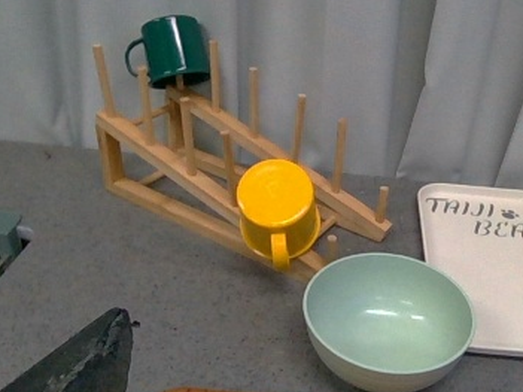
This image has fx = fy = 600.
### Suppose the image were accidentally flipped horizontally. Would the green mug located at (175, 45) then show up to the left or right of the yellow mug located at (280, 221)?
right

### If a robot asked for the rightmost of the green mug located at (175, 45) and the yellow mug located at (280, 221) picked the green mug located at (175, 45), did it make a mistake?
yes

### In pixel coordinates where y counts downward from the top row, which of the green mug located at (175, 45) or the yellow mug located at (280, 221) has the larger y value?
the yellow mug

